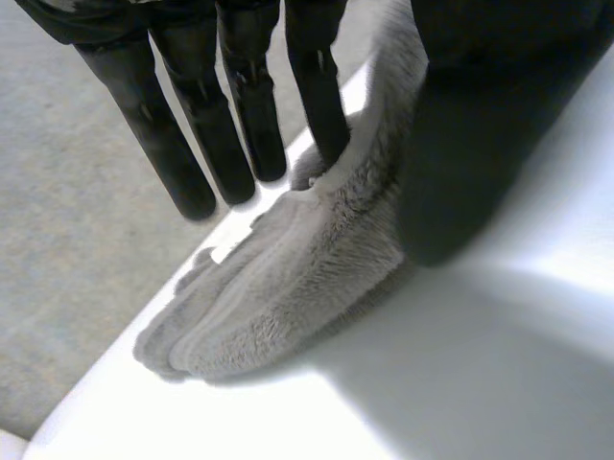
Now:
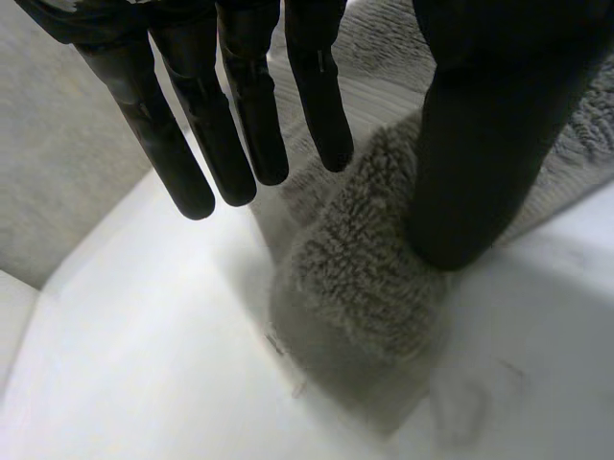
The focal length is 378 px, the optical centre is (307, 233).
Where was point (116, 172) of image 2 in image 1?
[101, 328]
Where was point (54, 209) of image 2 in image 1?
[46, 365]
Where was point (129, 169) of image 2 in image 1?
[112, 323]
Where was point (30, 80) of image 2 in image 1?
[31, 263]
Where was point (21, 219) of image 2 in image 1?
[17, 378]
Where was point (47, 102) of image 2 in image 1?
[44, 278]
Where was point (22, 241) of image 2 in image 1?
[17, 396]
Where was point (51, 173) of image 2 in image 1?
[45, 336]
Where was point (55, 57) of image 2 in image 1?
[51, 244]
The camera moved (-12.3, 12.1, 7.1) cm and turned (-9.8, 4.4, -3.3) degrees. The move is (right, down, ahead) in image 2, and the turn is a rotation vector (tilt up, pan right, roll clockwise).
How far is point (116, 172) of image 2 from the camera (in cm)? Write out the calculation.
Same point in image 1: (101, 328)
Lens distortion: small
Corrected for the turn = (101, 328) rotated by (9.8, -4.4, 3.3) degrees = (64, 251)
Disparity in y = 251 - 172 = 79 px
Pixels from centre = 251 - 233 = 18 px
Depth = (focal length * move down - pixels from centre * move ahead) / disparity = (378 * 12.1 - 18 * 7.1) / 79 = (4573.8 - 127.8) / 79 = 4446 / 79 = 56.3 cm
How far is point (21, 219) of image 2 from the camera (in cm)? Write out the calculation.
Same point in image 1: (17, 378)
Lens distortion: small
Corrected for the turn = (17, 378) rotated by (9.8, -4.4, 3.3) degrees = (-23, 297)
Disparity in y = 297 - 219 = 78 px
Pixels from centre = 297 - 233 = 64 px
Depth = (focal length * move down - pixels from centre * move ahead) / disparity = (378 * 12.1 - 64 * 7.1) / 78 = (4573.8 - 454.4) / 78 = 4119.4 / 78 = 52.8 cm
